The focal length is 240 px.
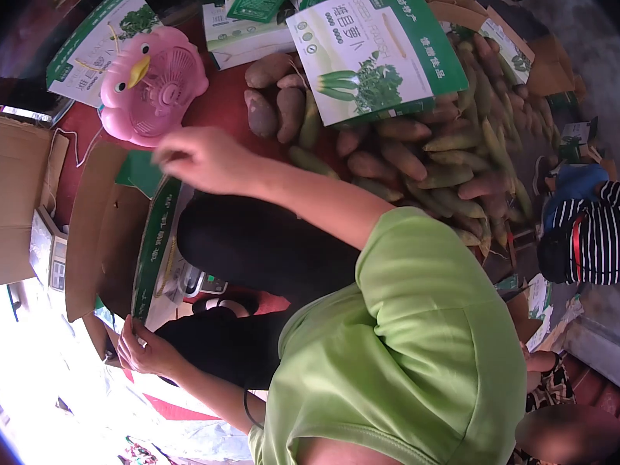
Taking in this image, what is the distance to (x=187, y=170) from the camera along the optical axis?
226 mm

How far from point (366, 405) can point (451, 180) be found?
61.9 centimetres

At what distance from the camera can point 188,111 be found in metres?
0.621

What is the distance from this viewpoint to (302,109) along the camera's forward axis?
62.4 centimetres

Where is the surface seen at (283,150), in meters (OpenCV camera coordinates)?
(-0.078, -0.242, 0.673)

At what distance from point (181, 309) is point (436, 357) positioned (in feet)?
2.766

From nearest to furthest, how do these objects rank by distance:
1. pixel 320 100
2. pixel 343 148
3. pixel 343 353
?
1. pixel 343 353
2. pixel 320 100
3. pixel 343 148

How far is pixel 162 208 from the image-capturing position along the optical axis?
29.1cm

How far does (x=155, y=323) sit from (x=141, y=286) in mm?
150

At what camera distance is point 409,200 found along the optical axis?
2.347 feet

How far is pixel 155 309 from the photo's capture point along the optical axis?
0.378m

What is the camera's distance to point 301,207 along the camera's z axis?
0.273m

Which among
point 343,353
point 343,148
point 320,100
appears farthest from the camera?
point 343,148

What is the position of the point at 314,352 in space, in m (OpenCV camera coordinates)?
(0.004, 0.128, 0.231)

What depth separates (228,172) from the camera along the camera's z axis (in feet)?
0.759

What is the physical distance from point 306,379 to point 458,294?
185 millimetres

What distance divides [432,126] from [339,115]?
31.5cm

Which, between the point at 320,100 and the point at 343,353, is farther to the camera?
the point at 320,100

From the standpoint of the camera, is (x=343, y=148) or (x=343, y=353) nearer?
(x=343, y=353)

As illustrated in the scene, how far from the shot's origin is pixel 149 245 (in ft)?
0.924

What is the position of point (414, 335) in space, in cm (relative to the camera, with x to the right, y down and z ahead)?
(7.8, 7.7, 15.4)

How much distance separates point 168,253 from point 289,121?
1.547 ft
